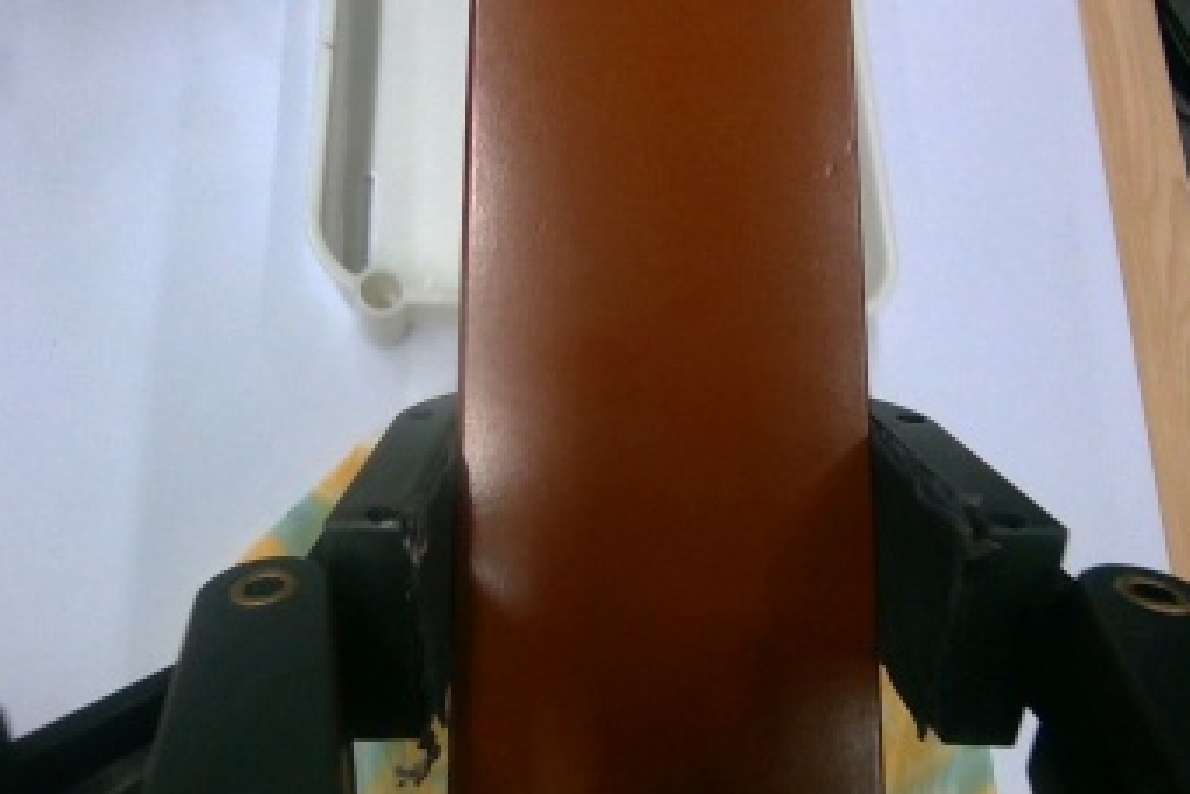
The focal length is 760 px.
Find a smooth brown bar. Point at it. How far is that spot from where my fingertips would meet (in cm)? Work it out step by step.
Where the fingertips would meet: pixel (639, 463), depth ≈ 11.2 cm
Smooth brown bar: pixel (666, 701), depth ≈ 7.4 cm
Ahead = object depth - fingertip depth = 7.4 - 11.2 = -3.8 cm
Right of the fingertips ≈ 0.0 cm
Down from the fingertips ≈ 2.1 cm
Distance = √(ahead² + right² + down²) = √((-3.8)² + 0.0² + 2.1²) = 4.3 cm
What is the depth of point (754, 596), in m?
0.075
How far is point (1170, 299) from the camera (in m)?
0.388
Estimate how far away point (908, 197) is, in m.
0.338
